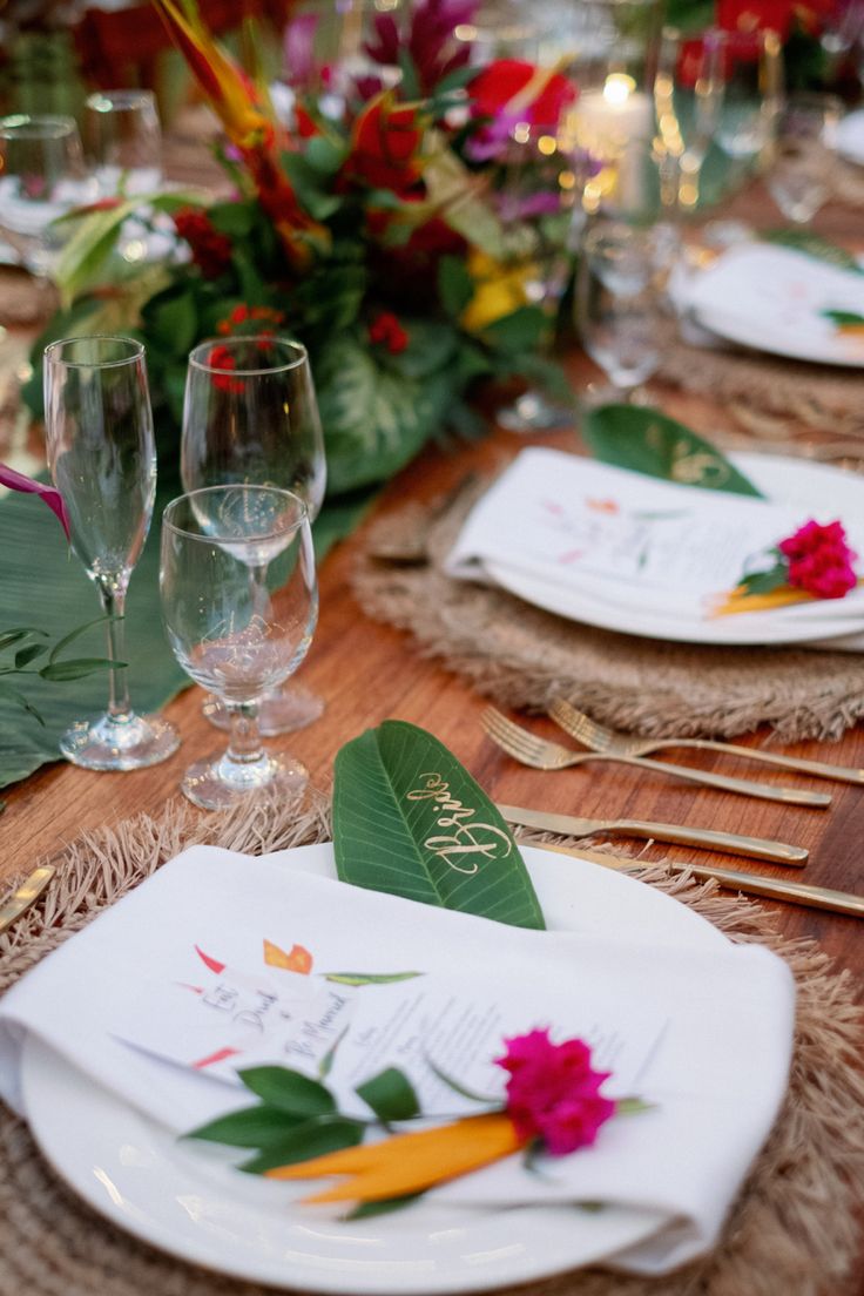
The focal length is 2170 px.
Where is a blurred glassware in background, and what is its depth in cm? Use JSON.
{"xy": [262, 451], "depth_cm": 114.0}
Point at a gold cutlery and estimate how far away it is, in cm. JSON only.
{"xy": [566, 758], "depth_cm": 108.5}
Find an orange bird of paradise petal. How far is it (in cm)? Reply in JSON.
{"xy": [410, 1159], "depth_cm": 80.3}
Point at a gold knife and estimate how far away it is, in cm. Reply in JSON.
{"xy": [659, 835], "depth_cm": 101.6}
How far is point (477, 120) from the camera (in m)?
1.45
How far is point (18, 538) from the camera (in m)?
1.21
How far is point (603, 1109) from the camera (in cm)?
80.7
